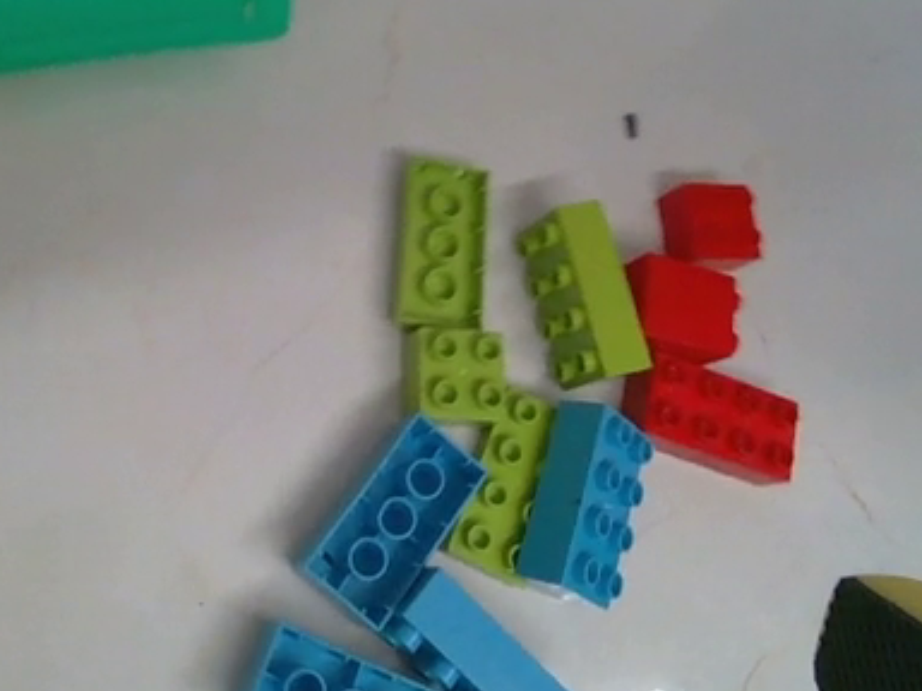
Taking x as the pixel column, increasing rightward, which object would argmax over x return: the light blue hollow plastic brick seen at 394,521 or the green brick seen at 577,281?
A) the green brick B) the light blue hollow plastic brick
A) the green brick
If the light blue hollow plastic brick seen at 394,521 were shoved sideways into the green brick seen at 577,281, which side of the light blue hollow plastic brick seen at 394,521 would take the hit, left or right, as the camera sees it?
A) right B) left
A) right
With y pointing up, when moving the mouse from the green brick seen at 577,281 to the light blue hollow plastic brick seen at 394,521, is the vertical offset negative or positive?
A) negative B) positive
A) negative
